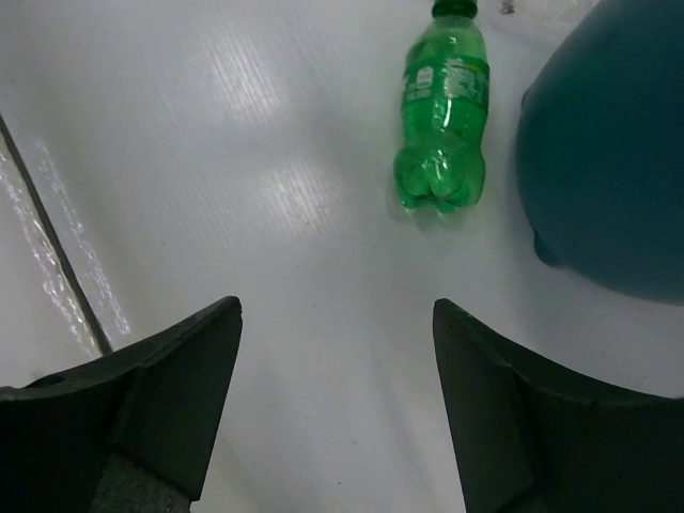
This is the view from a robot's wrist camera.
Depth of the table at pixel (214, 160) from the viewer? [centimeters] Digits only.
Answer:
29.8
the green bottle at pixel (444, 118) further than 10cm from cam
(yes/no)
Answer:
Yes
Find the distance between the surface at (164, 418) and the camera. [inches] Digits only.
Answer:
3.6
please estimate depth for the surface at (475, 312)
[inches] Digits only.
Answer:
12.2
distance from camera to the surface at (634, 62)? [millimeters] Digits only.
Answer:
181
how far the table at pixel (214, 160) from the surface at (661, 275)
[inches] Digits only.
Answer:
11.3
